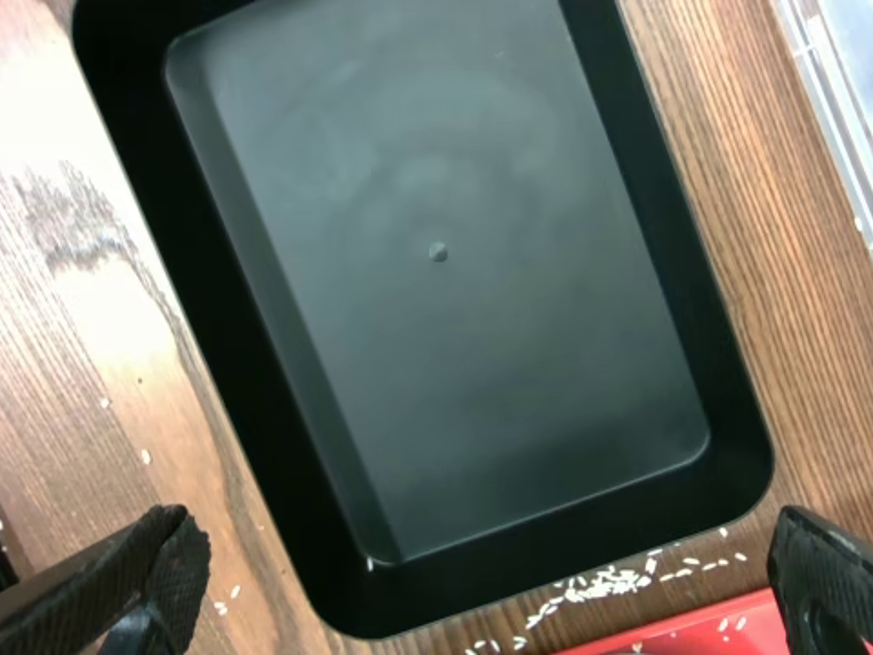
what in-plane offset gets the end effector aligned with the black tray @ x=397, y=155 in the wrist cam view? 38mm to the left and 28mm up
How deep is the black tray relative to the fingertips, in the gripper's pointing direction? 186mm
